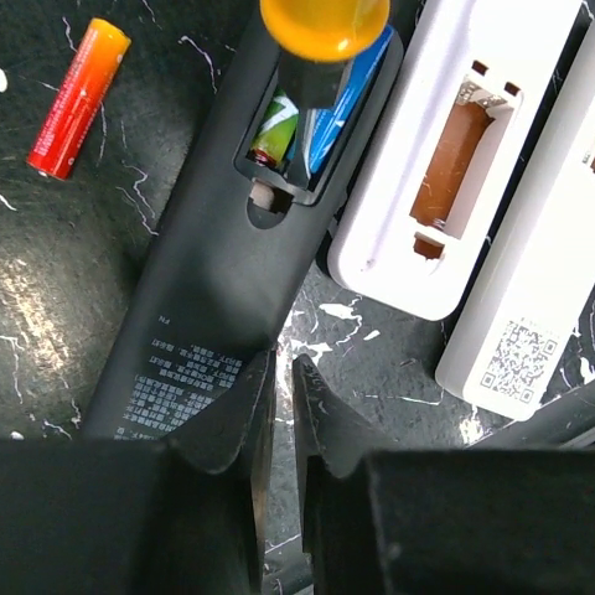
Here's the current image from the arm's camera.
the red-orange battery near (103, 46) estimated length - 42 mm
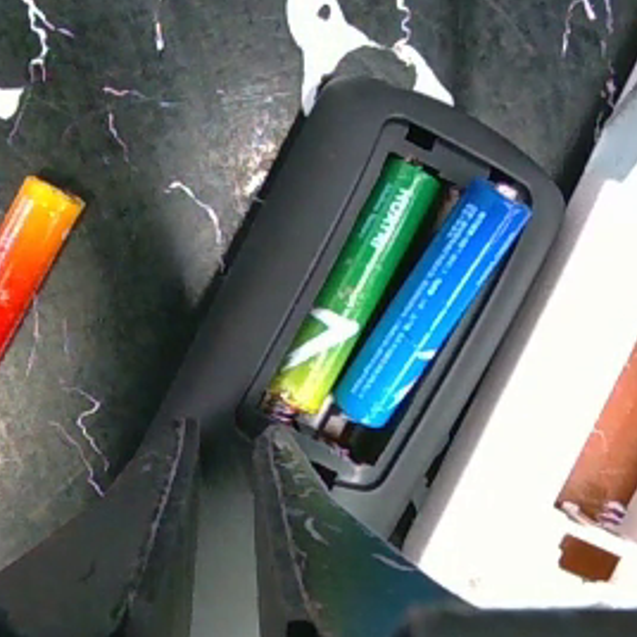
the blue battery near (478, 234) estimated length - 43 mm
